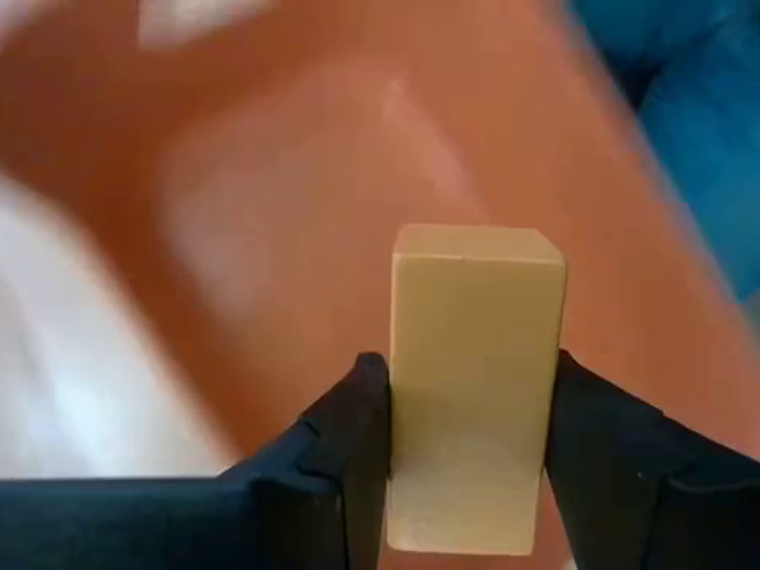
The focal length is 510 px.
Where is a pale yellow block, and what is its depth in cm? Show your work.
Pixel: (480, 276)
Opposite edges: (391, 387), (552, 393)
Apparent size = sqrt((552 - 391)^2 + (393 - 387)^2) = 161 px
True size ≈ 2.8 cm
Distance from the camera = focal length * true size / apparent size = 510 * 2.8 / 161 = 8.9 cm
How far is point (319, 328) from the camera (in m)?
0.193
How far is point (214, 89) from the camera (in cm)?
17.0
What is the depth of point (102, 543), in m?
0.036
